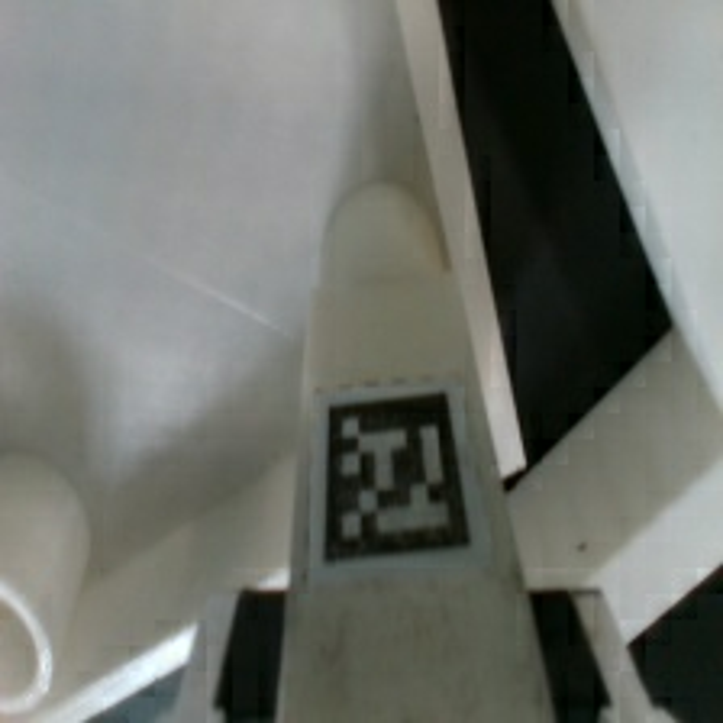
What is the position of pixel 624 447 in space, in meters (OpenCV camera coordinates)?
(0.069, 0.014, 0.137)

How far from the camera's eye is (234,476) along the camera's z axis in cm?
14.2

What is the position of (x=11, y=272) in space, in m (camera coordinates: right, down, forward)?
(-0.085, -0.011, 0.122)

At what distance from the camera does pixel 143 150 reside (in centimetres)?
11.3

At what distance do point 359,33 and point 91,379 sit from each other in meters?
0.085

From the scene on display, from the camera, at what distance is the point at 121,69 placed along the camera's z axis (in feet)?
0.353

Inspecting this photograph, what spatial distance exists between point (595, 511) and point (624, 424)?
0.053ft

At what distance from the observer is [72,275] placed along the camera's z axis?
12.3cm

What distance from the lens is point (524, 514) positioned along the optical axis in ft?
0.489

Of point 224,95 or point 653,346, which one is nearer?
point 224,95

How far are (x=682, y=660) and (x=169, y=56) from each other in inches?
7.84

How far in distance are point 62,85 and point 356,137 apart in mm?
63

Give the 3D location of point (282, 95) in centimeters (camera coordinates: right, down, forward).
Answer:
(-1.8, -3.1, 10.9)

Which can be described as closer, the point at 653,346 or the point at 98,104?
the point at 98,104

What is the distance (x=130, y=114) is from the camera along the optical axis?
0.363 feet

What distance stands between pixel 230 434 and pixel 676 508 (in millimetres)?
113

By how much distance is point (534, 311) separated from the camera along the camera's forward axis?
0.459ft

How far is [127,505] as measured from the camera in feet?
0.477

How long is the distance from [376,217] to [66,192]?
71mm

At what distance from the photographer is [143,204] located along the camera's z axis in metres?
0.117
